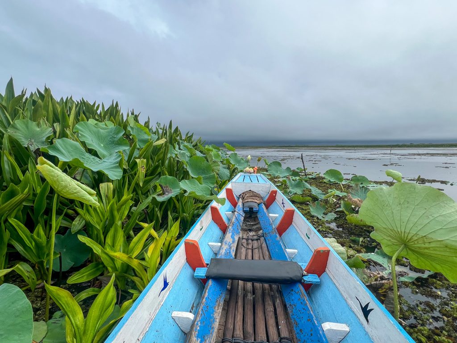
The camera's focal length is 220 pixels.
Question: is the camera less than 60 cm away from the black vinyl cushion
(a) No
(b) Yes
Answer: a

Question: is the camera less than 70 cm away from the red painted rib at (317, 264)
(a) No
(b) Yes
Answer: a

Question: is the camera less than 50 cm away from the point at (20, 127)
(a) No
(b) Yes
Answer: a

